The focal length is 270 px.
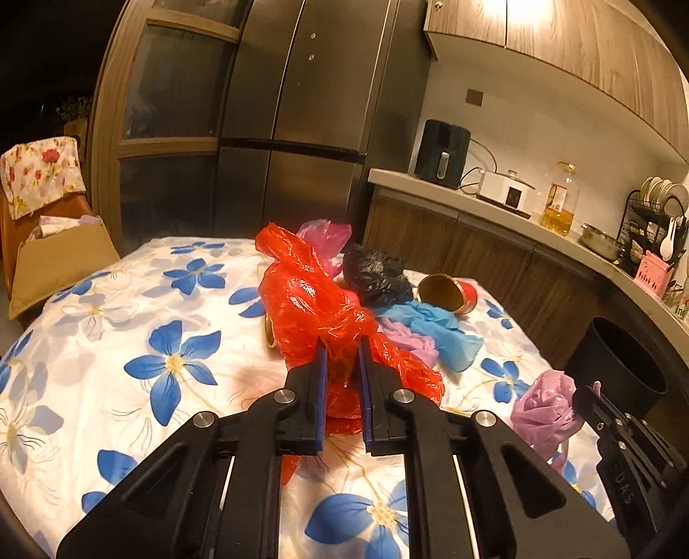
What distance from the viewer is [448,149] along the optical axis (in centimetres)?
100.8

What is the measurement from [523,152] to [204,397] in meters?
1.541

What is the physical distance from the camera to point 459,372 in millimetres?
243

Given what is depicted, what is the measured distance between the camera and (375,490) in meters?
0.141

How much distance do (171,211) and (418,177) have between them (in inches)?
46.48

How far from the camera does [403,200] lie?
34.99 inches

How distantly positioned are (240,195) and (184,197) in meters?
0.318

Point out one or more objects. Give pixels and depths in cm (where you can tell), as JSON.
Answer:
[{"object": "crumpled red plastic bag", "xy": [310, 301], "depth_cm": 12.9}, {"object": "cardboard box", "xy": [56, 258]}]

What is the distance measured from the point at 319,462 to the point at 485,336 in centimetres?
30.3

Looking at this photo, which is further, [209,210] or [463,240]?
[209,210]

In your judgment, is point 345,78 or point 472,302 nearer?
point 472,302

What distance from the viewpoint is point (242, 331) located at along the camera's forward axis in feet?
0.829

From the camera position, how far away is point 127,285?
258 millimetres

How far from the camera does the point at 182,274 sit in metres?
0.321

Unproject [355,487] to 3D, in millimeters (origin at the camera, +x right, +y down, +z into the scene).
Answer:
(8, 140, 141)

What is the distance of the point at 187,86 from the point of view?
2.609 feet

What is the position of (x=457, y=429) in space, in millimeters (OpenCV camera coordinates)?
(34, 44, 65)
